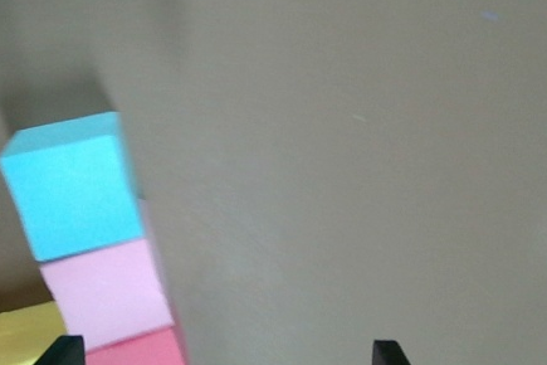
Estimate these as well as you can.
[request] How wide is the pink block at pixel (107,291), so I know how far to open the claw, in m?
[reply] 0.056 metres
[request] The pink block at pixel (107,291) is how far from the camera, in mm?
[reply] 275 millimetres
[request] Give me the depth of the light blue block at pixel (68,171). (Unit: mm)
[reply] 248 millimetres
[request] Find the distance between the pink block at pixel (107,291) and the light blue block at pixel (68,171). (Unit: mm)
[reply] 73 millimetres
